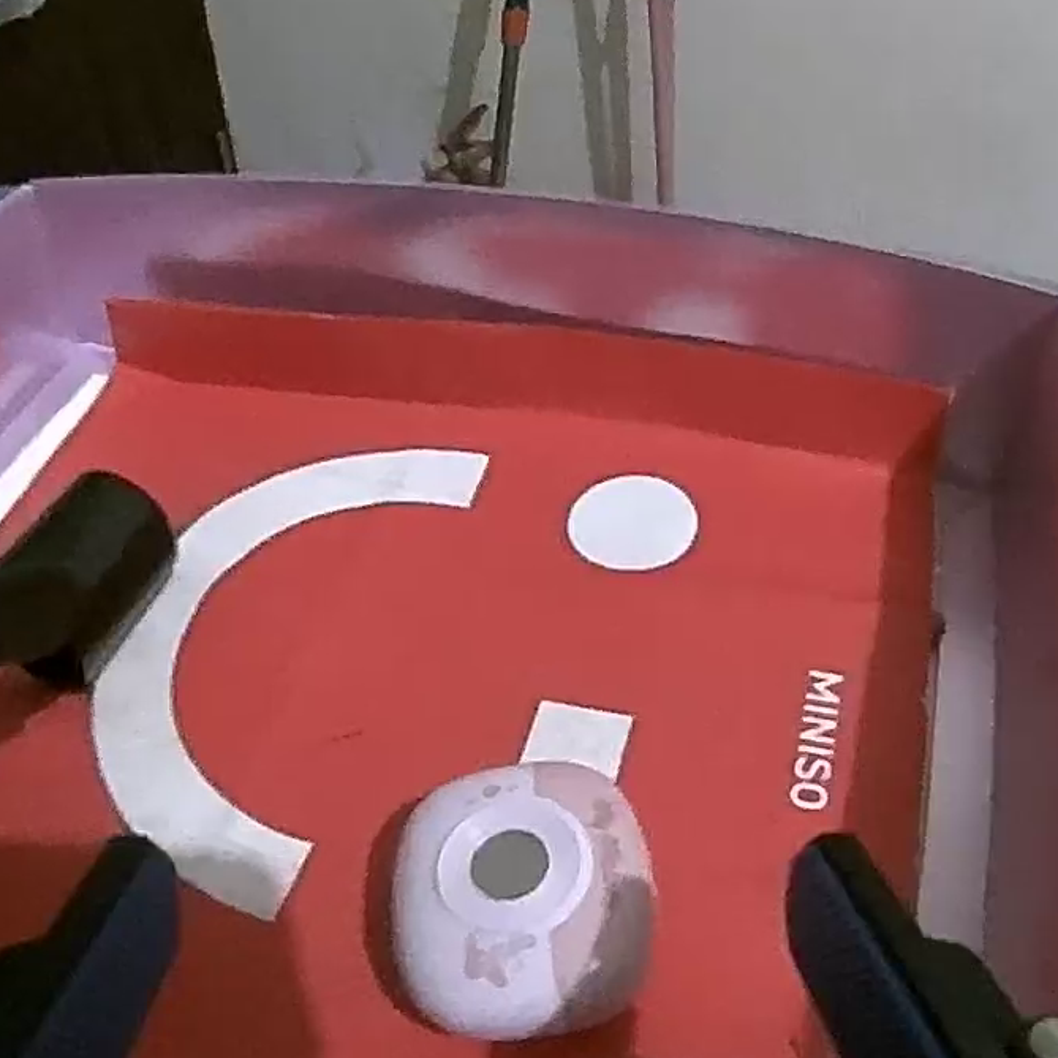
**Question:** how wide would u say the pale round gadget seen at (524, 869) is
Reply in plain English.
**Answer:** Just about 4.5 cm.

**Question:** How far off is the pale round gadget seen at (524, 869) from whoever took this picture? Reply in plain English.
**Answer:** It's about 15.8 cm away.

